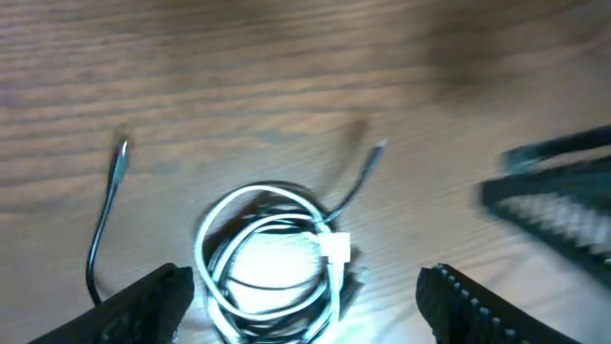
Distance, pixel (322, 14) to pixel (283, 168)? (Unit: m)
0.122 m
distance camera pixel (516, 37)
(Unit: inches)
11.1 in
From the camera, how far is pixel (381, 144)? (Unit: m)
0.265 m
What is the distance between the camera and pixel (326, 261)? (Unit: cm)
26.7 cm
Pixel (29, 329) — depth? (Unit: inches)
8.6 in
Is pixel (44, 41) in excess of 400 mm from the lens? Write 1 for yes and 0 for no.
0
